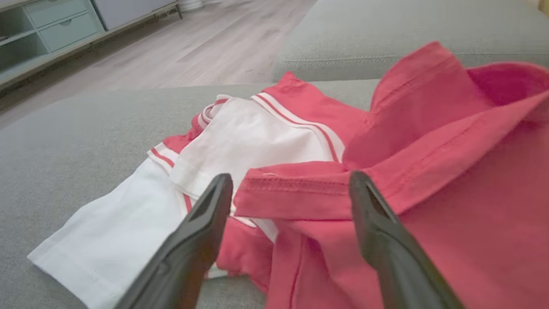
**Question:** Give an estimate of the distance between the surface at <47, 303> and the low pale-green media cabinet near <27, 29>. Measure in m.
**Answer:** around 2.250 metres

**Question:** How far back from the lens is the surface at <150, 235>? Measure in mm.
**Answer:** around 193 millimetres

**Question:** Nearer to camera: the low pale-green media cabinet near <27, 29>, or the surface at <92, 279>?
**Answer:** the surface at <92, 279>

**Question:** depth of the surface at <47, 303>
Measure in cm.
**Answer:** around 18.0 centimetres

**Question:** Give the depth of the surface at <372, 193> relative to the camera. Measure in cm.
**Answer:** around 9.0 centimetres

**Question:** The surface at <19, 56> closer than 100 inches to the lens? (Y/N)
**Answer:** Y

